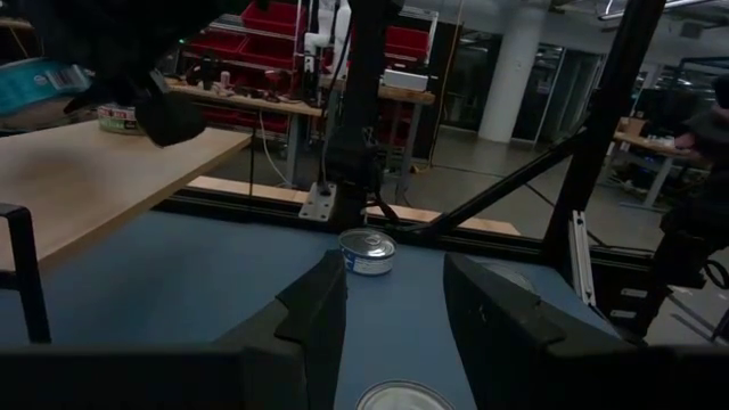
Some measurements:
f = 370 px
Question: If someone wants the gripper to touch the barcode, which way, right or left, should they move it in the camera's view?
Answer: left

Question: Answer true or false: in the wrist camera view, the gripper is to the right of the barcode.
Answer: true

